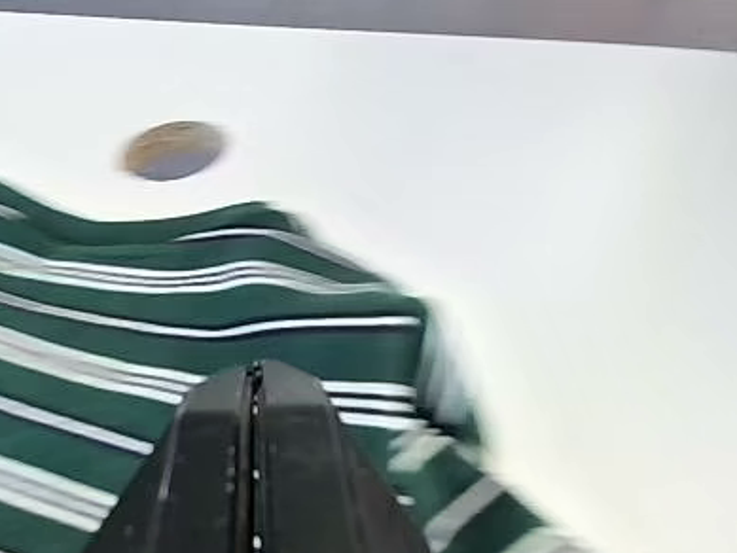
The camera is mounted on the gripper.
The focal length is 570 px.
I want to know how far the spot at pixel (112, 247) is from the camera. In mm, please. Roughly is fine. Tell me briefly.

The spot at pixel (112, 247) sits about 213 mm away.

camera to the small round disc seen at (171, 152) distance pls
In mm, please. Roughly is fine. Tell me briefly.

Estimated at 268 mm.

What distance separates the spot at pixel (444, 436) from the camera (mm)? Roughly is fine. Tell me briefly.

The depth is 158 mm.

